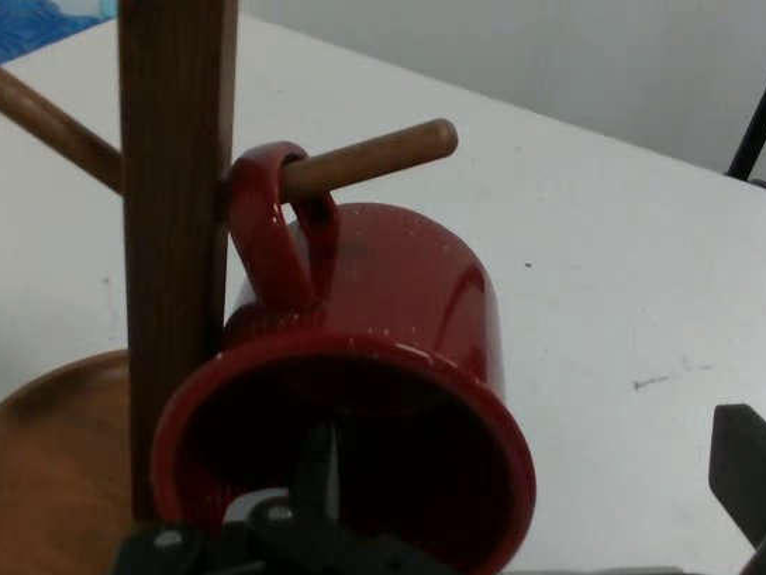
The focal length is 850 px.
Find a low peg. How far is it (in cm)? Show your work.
Pixel: (372, 151)
Edge pixels: (281, 186), (457, 135)
Apparent span = sqrt((457 - 281)^2 + (186 - 135)^2) = 183 px
Physical span: about 4.5 cm
Depth = focal length * physical span / apparent span = 850 * 4.5 / 183 = 20.9 cm
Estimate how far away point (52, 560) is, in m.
0.269
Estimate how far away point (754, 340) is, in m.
0.465
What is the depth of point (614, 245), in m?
0.518
